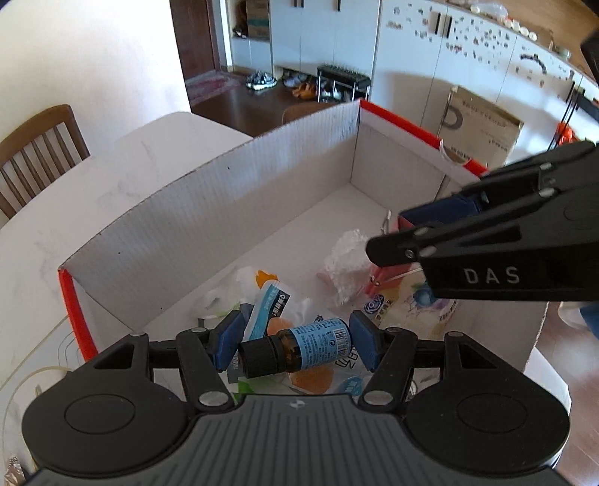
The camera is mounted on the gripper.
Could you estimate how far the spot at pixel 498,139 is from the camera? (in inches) approx. 44.0 inches
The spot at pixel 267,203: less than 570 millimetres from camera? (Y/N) Y
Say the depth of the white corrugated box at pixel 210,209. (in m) approx. 0.206 metres
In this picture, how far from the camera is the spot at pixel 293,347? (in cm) approx. 12.1 centimetres
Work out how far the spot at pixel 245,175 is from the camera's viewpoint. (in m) approx. 0.212 metres
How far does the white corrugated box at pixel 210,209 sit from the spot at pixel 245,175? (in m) approx. 0.039 metres
